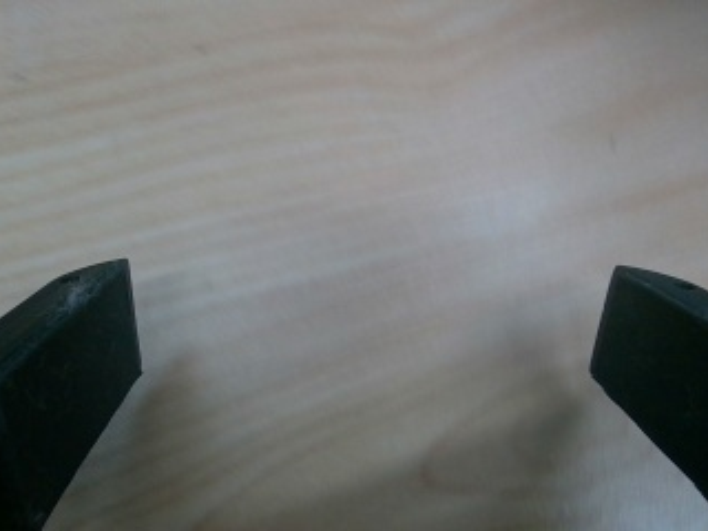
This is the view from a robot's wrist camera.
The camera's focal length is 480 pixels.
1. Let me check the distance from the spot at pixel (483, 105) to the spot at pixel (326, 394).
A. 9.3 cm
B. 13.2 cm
A
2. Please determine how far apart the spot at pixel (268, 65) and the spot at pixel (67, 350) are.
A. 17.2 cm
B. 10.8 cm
B
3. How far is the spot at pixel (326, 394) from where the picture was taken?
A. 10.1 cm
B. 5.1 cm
A
